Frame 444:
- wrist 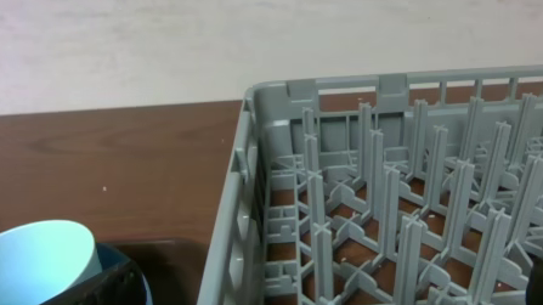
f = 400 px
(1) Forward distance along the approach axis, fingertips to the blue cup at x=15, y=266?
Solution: 11 cm
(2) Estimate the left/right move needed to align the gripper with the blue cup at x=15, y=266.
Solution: 18 cm left
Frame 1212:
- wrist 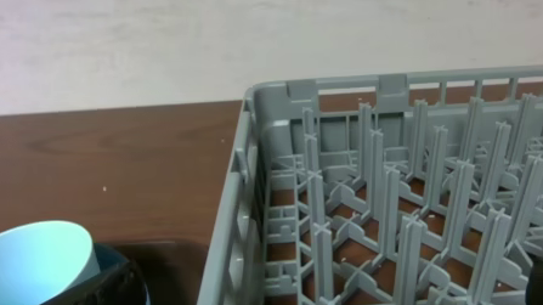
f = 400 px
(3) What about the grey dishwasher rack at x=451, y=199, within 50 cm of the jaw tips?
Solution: yep
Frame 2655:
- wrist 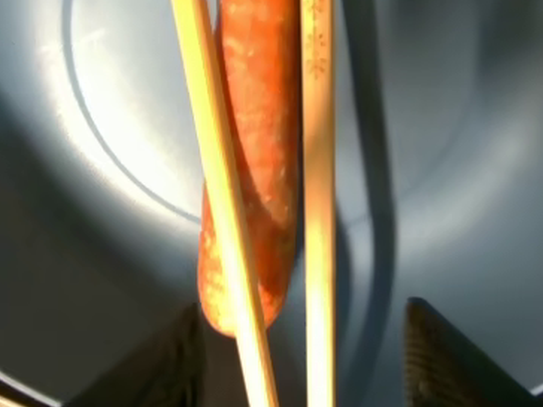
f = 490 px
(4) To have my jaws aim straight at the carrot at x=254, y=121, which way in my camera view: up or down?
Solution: up
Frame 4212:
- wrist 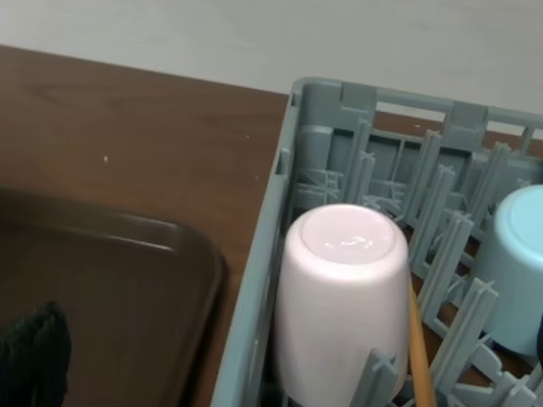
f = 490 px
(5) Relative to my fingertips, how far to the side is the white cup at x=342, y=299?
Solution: 2 cm right
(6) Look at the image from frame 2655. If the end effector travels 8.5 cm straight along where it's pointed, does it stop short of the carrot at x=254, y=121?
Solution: nope
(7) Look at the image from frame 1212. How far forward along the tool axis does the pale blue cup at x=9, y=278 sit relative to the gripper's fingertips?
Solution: 10 cm
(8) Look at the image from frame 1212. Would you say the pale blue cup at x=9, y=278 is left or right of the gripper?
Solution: left
